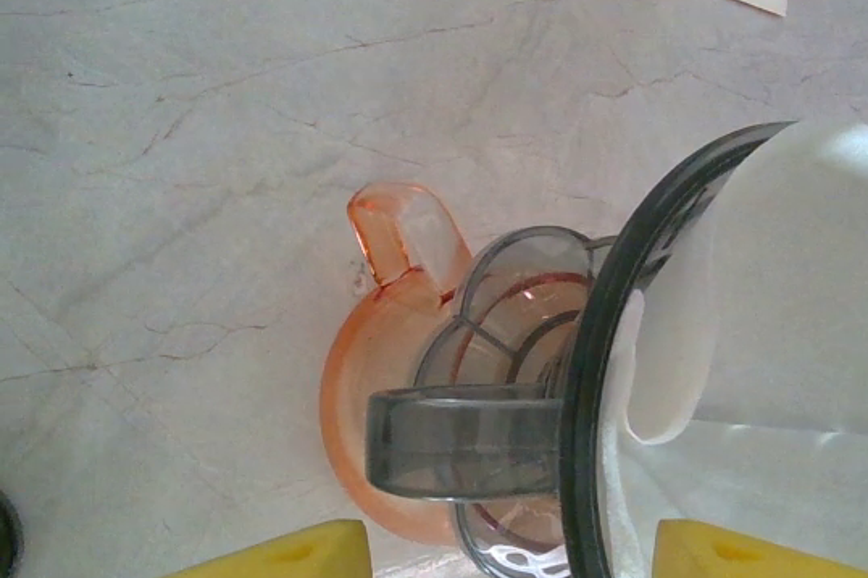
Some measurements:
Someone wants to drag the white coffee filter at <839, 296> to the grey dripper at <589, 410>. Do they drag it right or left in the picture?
left
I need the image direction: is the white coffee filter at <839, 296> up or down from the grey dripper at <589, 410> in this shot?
up
